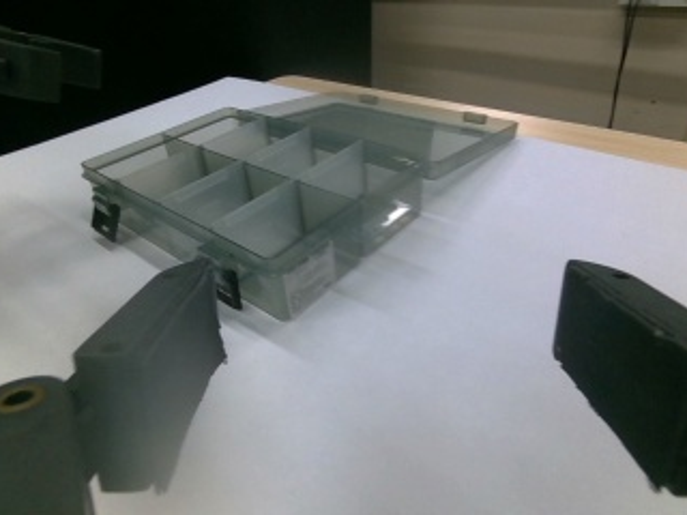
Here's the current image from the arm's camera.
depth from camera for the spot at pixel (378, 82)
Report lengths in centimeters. 175.8 cm
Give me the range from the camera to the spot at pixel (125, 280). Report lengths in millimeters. 272 mm
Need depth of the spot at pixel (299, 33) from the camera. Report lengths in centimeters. 107.7 cm
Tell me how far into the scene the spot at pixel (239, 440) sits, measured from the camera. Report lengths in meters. 0.182 m
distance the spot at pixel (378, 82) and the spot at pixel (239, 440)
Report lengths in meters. 1.747 m
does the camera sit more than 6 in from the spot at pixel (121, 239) Yes
